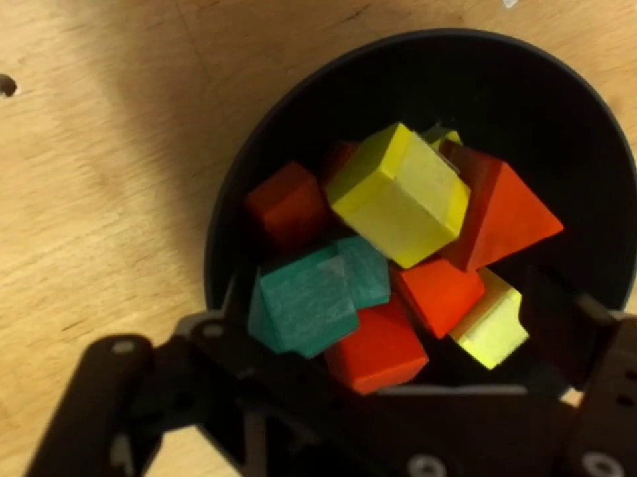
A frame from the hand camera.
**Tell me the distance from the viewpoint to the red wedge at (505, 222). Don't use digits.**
Eighteen centimetres

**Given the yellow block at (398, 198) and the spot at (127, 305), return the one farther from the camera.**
The spot at (127, 305)

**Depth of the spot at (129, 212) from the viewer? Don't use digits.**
Twenty-two centimetres

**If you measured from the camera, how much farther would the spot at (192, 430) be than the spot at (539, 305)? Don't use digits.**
Eleven centimetres

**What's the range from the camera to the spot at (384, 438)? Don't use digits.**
Seven centimetres

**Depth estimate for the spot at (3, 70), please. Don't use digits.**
Twenty centimetres

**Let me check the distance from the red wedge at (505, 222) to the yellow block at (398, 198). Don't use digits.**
Four centimetres

